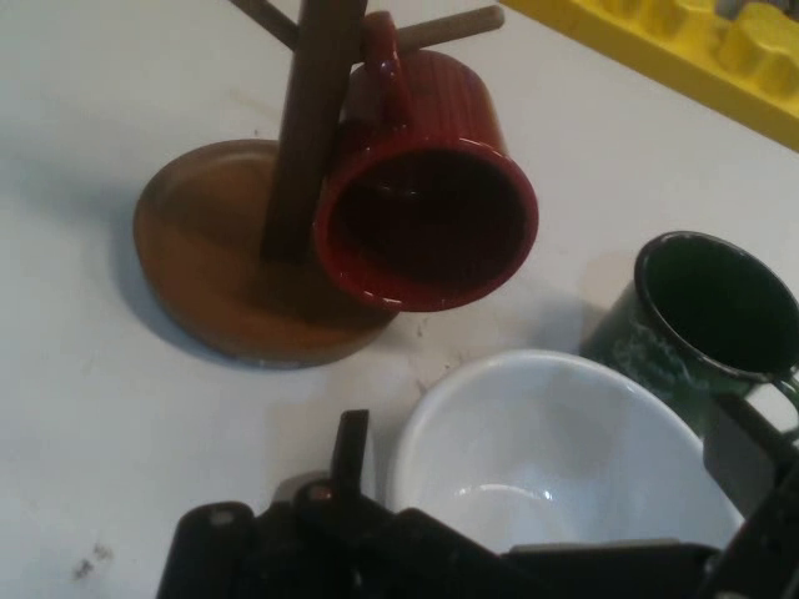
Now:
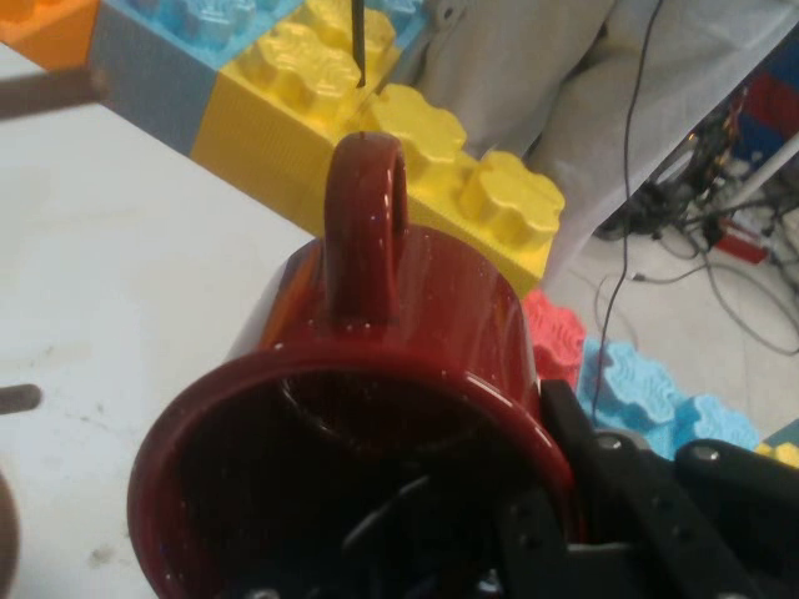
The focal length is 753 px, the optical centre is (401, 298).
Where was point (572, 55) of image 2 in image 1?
out of view
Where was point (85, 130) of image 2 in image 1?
out of view
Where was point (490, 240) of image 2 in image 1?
[755, 91]
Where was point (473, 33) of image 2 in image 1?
out of view
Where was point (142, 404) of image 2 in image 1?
hidden
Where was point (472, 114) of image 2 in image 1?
out of view
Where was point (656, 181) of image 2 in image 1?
out of view
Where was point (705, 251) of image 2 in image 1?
out of view
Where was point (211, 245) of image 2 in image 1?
[510, 56]
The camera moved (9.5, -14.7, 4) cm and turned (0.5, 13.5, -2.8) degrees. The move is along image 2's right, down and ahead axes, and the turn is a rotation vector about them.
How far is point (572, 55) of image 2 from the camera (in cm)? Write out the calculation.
In image 1: out of view, so can't triangulate
Depth ≈ 95.7 cm
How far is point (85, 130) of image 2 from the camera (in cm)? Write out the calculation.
In image 1: out of view, so can't triangulate
Depth ≈ 58.6 cm
